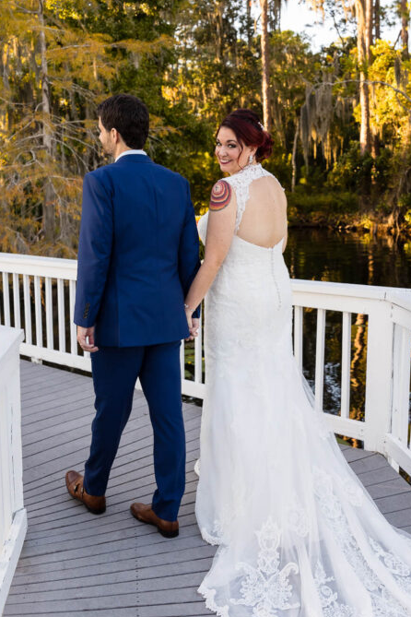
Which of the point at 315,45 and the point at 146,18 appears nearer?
the point at 146,18

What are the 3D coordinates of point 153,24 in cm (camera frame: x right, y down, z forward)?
(-107, -581, 1358)

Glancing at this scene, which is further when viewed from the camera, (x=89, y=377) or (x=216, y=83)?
(x=216, y=83)

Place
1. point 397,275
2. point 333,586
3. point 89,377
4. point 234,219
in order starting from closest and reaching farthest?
point 333,586, point 234,219, point 89,377, point 397,275

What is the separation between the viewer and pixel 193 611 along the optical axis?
6.73 feet

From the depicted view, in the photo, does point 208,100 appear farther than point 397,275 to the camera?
Yes

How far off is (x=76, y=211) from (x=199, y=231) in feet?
24.8

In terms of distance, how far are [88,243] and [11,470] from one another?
0.79m

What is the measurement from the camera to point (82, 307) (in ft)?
7.31

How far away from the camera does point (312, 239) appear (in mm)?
19333

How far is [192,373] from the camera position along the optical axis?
326 inches

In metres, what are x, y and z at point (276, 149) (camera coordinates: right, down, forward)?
(2.73, -6.06, 25.63)

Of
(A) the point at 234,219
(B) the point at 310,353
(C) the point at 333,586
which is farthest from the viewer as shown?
(B) the point at 310,353

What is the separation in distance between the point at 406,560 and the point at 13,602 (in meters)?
1.21

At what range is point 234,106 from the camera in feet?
74.7

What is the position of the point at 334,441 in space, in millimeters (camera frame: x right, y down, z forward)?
(479, 489, 2544)

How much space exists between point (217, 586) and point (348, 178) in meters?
20.2

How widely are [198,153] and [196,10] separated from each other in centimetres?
749

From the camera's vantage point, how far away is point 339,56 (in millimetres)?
24287

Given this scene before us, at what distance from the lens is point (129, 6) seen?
13.2 meters

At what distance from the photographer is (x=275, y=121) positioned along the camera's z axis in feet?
77.3

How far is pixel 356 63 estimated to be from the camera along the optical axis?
787 inches

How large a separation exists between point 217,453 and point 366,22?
19.4m
